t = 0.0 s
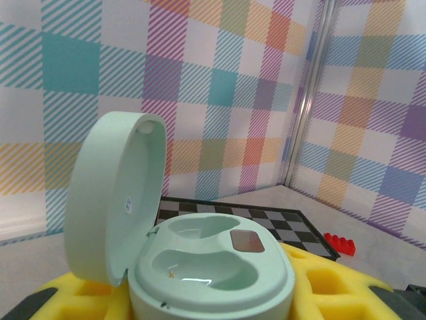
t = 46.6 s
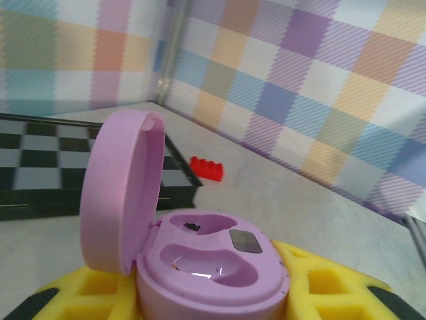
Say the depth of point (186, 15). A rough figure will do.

Around 72 cm.

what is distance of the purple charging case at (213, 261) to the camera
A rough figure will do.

Around 7 cm.

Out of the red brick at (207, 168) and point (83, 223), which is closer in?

Point (83, 223).

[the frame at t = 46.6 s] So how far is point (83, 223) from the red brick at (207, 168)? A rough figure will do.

Around 42 cm.

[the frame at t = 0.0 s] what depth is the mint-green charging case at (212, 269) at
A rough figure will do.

Around 7 cm.

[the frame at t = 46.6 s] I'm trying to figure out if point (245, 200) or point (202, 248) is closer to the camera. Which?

Point (202, 248).

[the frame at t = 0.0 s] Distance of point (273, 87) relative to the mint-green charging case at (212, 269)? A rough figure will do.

Around 79 cm.

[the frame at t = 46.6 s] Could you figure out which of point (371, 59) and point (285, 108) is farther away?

Point (285, 108).

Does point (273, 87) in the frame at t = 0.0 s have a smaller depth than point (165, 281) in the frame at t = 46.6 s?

No.

